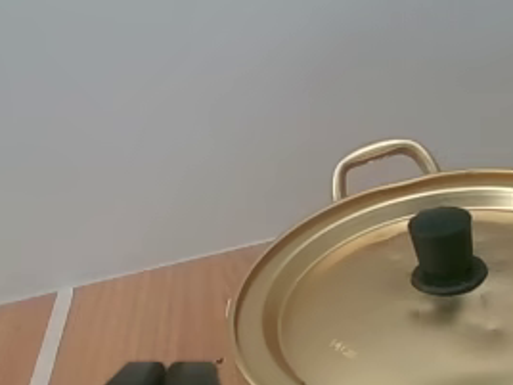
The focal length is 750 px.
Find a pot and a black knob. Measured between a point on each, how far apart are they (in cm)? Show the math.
Pot: pixel (475, 341), depth ≈ 24.5 cm
Black knob: pixel (441, 232), depth ≈ 26.2 cm
Gap across the image ≈ 3.6 cm
Depth gap = 26.2 − 24.5 = 1.7 cm
Distance = √(gap across the image² + depth gap²) = √(3.6² + 1.7²) = 4.0 cm
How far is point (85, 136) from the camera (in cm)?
45.4
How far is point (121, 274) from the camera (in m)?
0.502
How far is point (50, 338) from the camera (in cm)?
45.1
